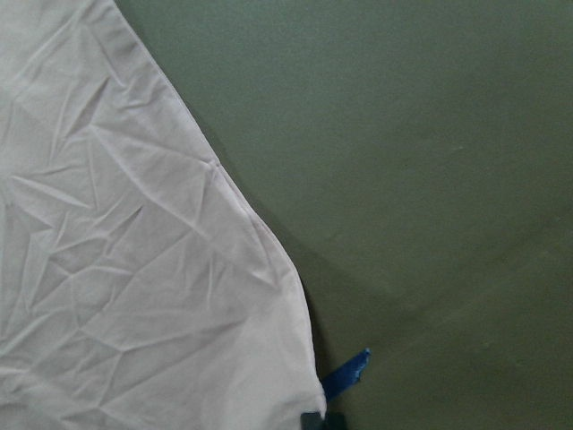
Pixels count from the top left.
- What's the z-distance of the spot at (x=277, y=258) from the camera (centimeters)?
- 20.6 centimeters
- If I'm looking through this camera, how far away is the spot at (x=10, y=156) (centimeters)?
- 23.6 centimeters
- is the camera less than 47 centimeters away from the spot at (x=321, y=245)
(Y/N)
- Y
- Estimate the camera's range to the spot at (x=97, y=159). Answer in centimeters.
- 22.7 centimeters
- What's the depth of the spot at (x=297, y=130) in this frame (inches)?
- 8.3 inches
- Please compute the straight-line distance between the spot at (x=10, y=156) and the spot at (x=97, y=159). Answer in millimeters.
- 55 millimeters
